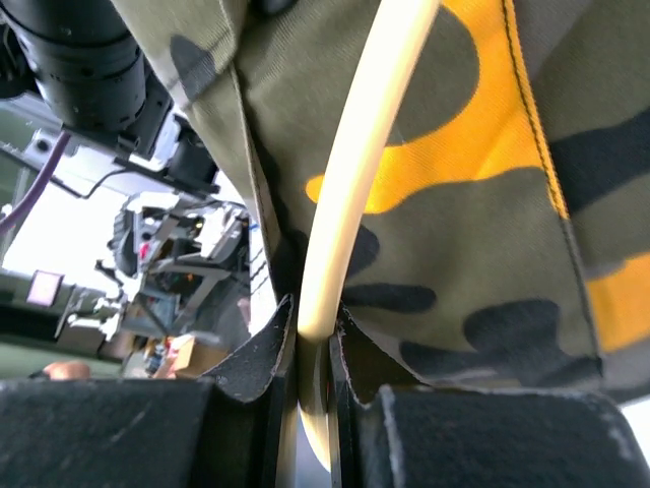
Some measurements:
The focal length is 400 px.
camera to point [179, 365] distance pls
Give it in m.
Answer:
2.575 metres
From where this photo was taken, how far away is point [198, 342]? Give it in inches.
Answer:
104.6 inches
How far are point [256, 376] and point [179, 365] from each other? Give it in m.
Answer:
2.768 metres
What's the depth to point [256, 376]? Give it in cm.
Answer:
7.7 centimetres
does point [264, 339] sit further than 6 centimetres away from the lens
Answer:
yep
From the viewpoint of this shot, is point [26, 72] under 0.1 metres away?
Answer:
nope
